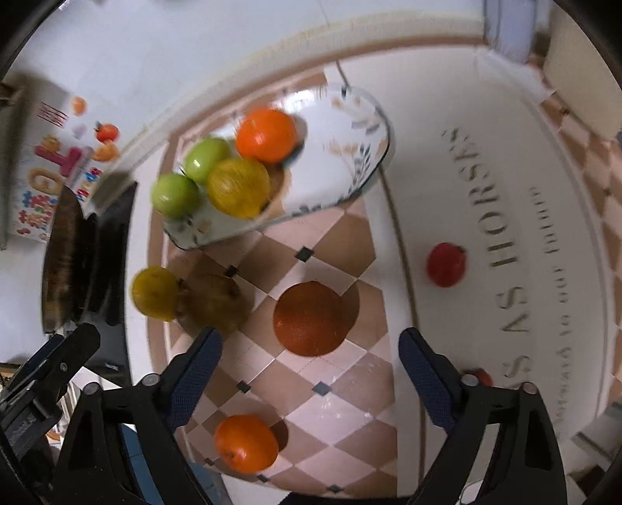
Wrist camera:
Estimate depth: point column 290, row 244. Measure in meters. Around 0.220 meters
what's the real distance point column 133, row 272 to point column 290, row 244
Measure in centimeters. Around 29.4 centimeters
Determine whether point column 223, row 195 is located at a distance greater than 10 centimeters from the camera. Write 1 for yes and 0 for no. 1
